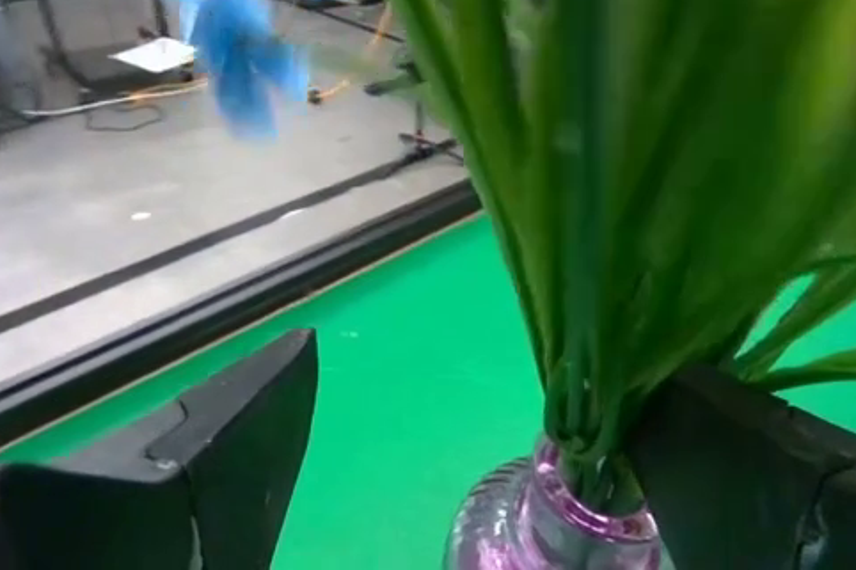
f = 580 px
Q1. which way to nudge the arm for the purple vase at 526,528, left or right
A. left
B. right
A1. B. right

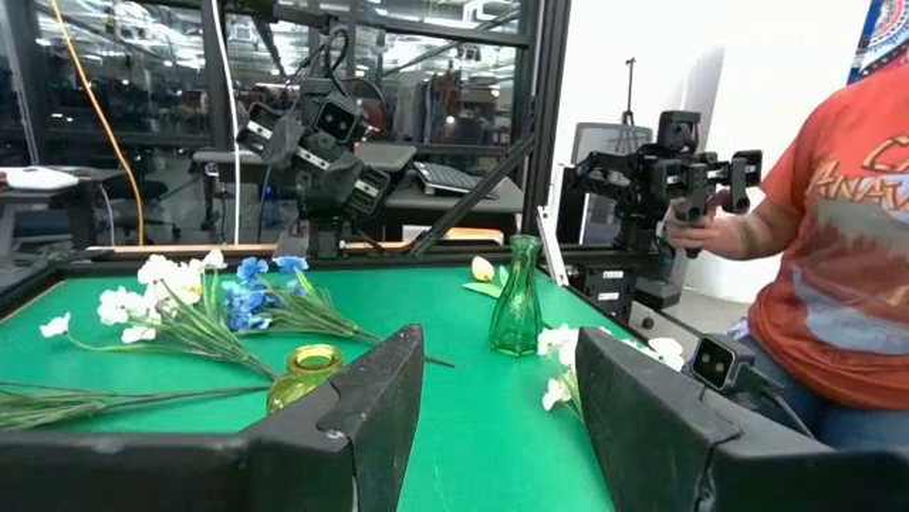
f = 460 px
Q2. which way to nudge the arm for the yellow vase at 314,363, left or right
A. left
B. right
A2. A. left

